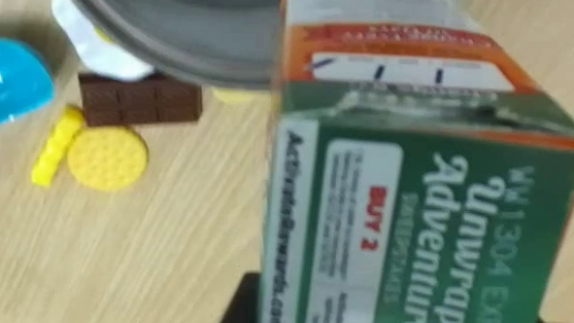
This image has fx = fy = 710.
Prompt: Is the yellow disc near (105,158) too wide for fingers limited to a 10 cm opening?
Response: no

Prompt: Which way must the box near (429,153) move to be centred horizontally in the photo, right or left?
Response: left

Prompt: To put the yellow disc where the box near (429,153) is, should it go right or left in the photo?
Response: right

